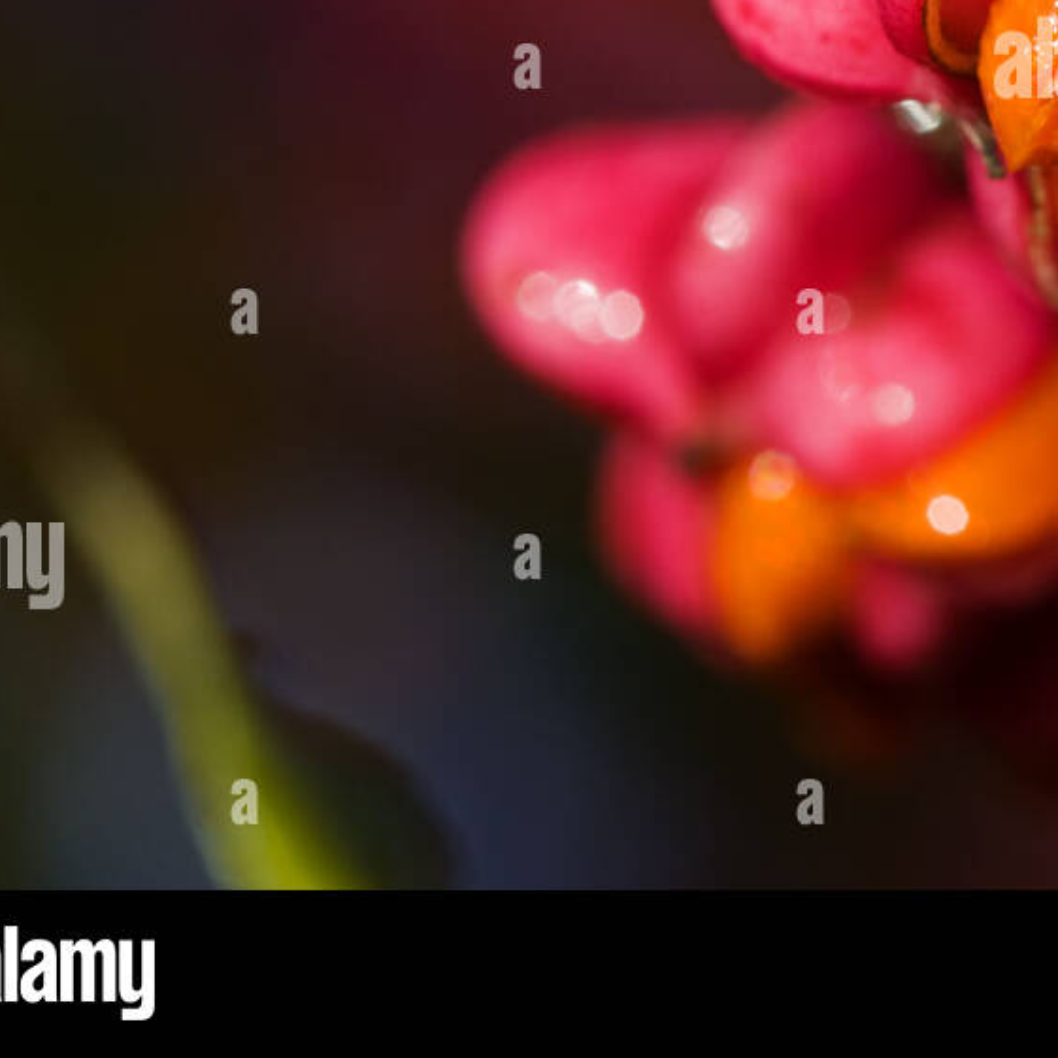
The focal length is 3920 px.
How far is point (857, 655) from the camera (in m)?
0.12
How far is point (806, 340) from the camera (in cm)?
11.2
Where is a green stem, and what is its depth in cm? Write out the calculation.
Location: (189, 668)
Edges: (66, 429), (297, 885)
Apparent span = sqrt((297 - 66)^2 + (885 - 429)^2) = 511 px
True span ≈ 1.5 cm
Depth = focal length * true span / apparent span = 3920 * 1.5 / 511 = 11.5 cm
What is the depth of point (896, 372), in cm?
11.0
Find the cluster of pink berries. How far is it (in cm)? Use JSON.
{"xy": [1023, 446], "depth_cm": 10.9}
